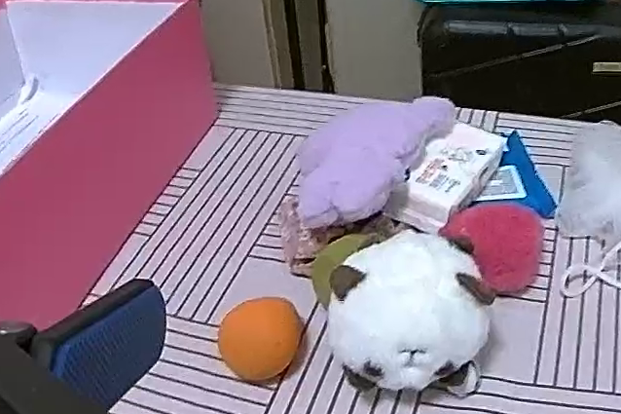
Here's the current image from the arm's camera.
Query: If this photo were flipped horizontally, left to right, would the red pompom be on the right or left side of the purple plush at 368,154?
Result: Left.
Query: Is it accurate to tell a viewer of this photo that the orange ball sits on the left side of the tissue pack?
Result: Yes.
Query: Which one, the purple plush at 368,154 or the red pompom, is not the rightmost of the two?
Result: The purple plush.
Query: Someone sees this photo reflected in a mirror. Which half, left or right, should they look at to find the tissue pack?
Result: Left.
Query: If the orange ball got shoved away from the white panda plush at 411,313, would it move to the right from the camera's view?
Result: No.
